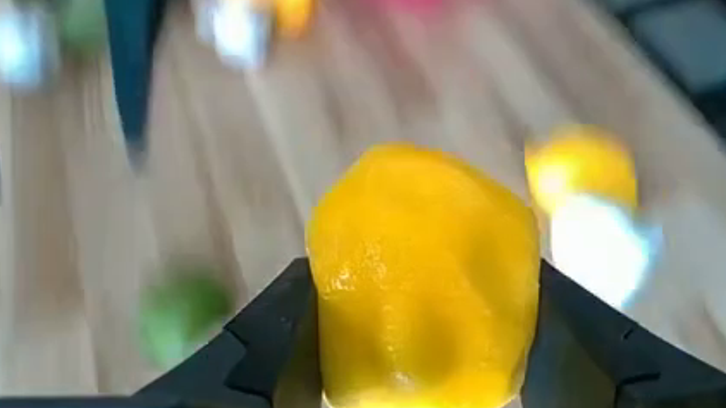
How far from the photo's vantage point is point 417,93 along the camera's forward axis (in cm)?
41.0

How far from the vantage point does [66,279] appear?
12.41 inches

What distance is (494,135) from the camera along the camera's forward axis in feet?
1.292

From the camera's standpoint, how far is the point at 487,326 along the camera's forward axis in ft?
0.288

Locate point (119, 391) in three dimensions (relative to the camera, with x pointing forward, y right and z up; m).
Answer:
(0.286, -0.124, -0.096)

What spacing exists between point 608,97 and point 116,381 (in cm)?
38.2

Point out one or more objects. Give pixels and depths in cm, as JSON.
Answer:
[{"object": "yellow lemon", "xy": [422, 290], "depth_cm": 8.8}]

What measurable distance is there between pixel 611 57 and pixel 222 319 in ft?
1.186

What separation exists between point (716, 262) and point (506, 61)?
8.03 inches

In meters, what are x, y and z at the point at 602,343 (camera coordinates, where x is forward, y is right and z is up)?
(0.070, 0.030, -0.017)

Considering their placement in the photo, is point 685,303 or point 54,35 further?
point 54,35

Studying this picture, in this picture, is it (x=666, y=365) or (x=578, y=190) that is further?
(x=578, y=190)

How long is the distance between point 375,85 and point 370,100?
1.6 cm

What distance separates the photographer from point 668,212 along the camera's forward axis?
0.369 meters

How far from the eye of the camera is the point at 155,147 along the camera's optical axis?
368mm

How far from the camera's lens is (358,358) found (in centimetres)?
9.0

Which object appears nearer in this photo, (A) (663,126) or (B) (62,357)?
(B) (62,357)

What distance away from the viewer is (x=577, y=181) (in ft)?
1.097
